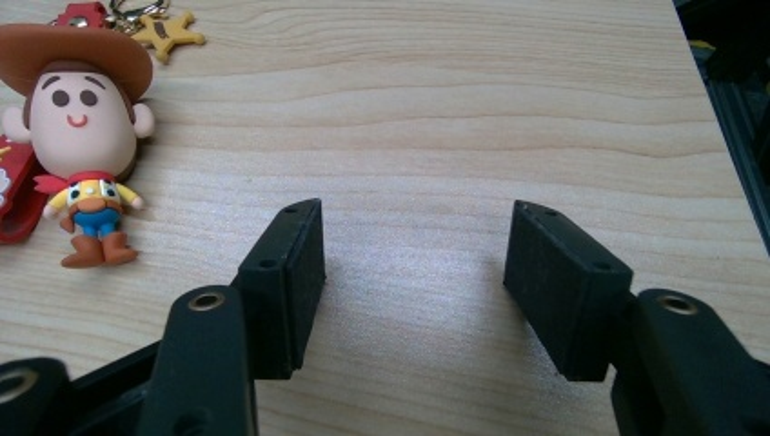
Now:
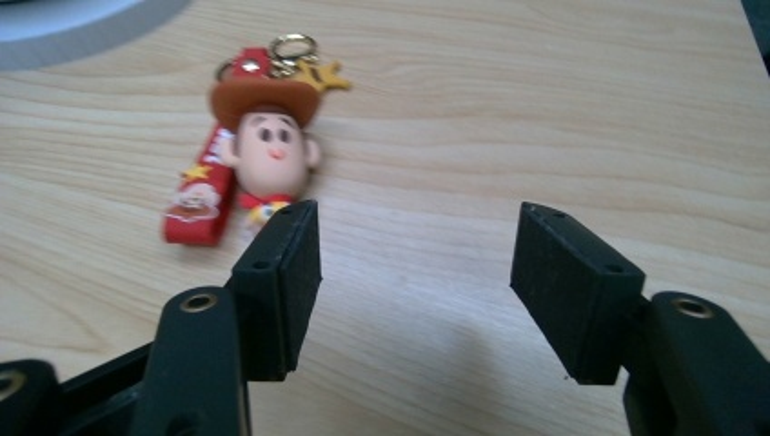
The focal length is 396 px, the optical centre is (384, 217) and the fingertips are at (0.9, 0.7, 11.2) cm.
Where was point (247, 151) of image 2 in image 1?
[38, 121]
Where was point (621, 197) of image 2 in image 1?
[513, 135]
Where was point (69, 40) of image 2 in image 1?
out of view
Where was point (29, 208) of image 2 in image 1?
out of view
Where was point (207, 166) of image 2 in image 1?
[5, 146]
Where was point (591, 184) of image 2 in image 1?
[479, 124]
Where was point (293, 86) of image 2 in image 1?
[96, 34]
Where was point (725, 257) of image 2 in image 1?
[623, 190]
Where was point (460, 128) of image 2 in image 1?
[331, 76]
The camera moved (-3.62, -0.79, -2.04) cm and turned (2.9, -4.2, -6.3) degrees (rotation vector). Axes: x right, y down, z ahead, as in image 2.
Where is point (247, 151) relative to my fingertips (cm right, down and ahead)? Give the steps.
Match in image 1: (38, 121)
Lens distortion: small
Without the rotation = (38, 121) rotated by (-2.9, 4.2, 6.3) degrees = (100, 114)
Parallax in x = 100 - 247 = -147 px
Pixels from centre = 100 - 384 = -284 px
Depth = (focal length * move right - pixels from centre * move ahead) / parallax = (396 * (-3.62) - (-284) * (-2.04)) / (-147) = (-1433.52 - 579.36) / (-147) = -2012.88 / (-147) = 13.7 cm
Right of the camera = (x - centre x) * depth / focal length = (247 - 384) * 13.7 / 396 = -4.7 cm
Down from the camera = (y - centre y) * depth / focal length = (151 - 217) * 13.7 / 396 = -2.3 cm
From the fingertips = (right, down, depth) - fingertips = (-4.7, -2.3, 13.7) - (0.9, 0.7, 11.2) = (-5.6, -3.0, 2.5) cm
Is that point where the fingertips would close? no
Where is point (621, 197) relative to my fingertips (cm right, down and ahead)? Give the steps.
Match in image 1: (513, 135)
Lens distortion: small
Without the rotation = (513, 135) rotated by (-2.9, 4.2, 6.3) degrees = (552, 170)
Parallax in x = 552 - 621 = -69 px
Pixels from centre = 552 - 384 = 168 px
Depth = (focal length * move right - pixels from centre * move ahead) / parallax = (396 * (-3.62) - 168 * (-2.04)) / (-69) = (-1433.52 - (-342.72)) / (-69) = -1090.8 / (-69) = 15.8 cm
Right of the camera = (x - centre x) * depth / focal length = (621 - 384) * 15.8 / 396 = 9.5 cm
Down from the camera = (y - centre y) * depth / focal length = (197 - 217) * 15.8 / 396 = -0.8 cm
From the fingertips = (right, down, depth) - fingertips = (9.5, -0.8, 15.8) - (0.9, 0.7, 11.2) = (8.6, -1.5, 4.6) cm
Is that point where the fingertips would close? no
